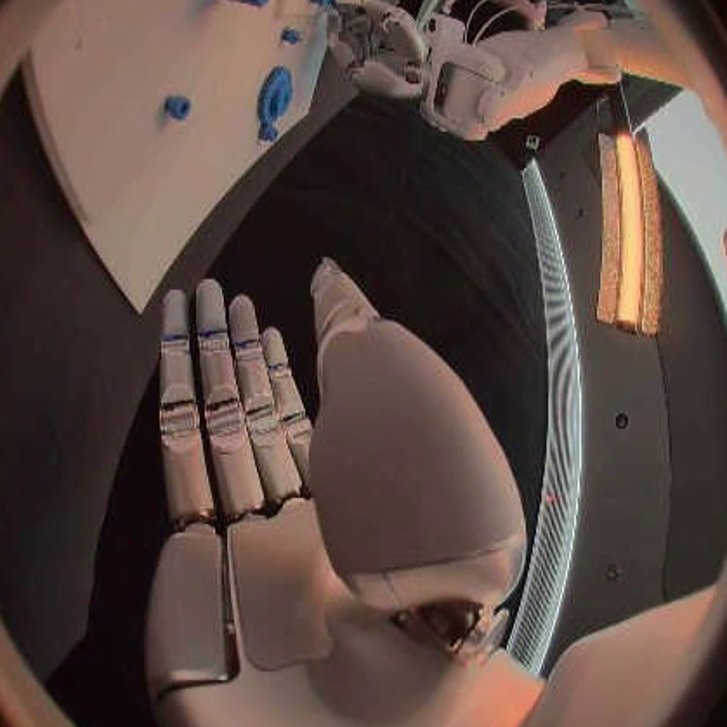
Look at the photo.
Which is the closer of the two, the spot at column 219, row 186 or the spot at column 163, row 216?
the spot at column 163, row 216

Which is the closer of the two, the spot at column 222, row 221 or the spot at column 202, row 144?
the spot at column 202, row 144

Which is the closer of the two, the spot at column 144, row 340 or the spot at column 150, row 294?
the spot at column 150, row 294

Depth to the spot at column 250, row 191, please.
about 31.1 centimetres

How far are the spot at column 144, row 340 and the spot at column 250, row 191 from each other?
about 24.5 centimetres

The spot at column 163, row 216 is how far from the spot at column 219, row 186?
about 9.0 centimetres

